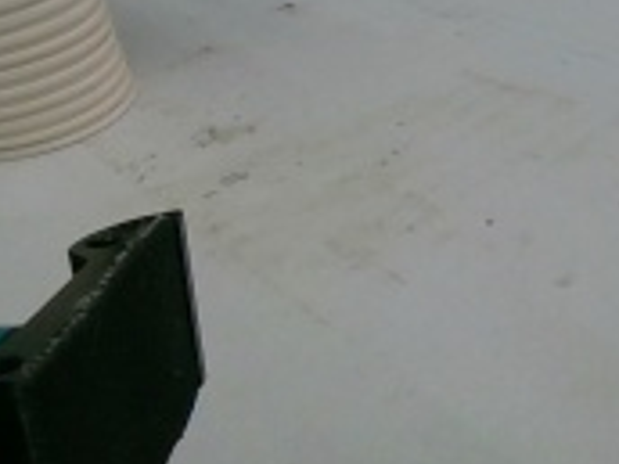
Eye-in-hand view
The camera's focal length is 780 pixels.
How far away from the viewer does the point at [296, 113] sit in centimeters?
27.8

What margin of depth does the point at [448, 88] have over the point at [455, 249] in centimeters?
7.6

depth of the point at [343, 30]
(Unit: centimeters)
33.2

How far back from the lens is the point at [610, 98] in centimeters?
25.2

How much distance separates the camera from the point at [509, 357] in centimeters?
16.6

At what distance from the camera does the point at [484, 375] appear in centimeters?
16.3

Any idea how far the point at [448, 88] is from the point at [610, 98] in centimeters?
5.6

